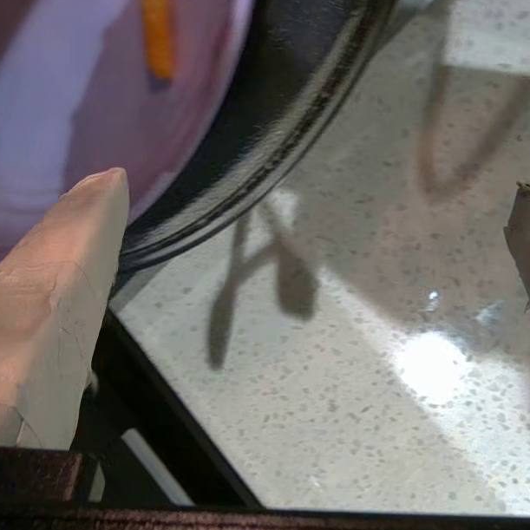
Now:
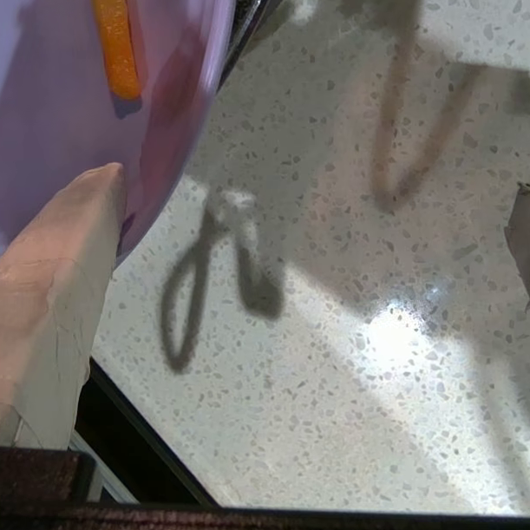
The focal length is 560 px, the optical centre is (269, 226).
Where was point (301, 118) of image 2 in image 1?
[376, 161]
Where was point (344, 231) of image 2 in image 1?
[413, 266]
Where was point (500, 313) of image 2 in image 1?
out of view
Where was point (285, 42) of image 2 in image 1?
[365, 93]
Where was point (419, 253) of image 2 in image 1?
[484, 289]
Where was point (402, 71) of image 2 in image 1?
[473, 122]
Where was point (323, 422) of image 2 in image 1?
[384, 447]
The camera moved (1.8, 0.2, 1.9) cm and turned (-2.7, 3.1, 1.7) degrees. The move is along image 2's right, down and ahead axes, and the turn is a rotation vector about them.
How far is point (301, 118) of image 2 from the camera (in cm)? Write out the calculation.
In image 1: (376, 161)
Lens distortion: small
Corrected for the turn = (376, 161) rotated by (2.7, -3.1, -1.7) degrees = (343, 132)
Shift in x = 343 - 301 = 42 px
Pixels from centre = 343 - 269 = 74 px
Depth = (focal length * move right - pixels from centre * move ahead) / shift = (560 * 1.8 - 74 * 1.9) / 42 = (1008 - 140.6) / 42 = 867.4 / 42 = 20.7 cm
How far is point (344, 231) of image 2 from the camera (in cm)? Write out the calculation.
In image 1: (413, 266)
Lens distortion: small
Corrected for the turn = (413, 266) rotated by (2.7, -3.1, -1.7) degrees = (382, 235)
Shift in x = 382 - 344 = 38 px
Pixels from centre = 382 - 269 = 113 px
Depth = (focal length * move right - pixels from centre * move ahead) / shift = (560 * 1.8 - 113 * 1.9) / 38 = (1008 - 214.7) / 38 = 793.3 / 38 = 20.9 cm
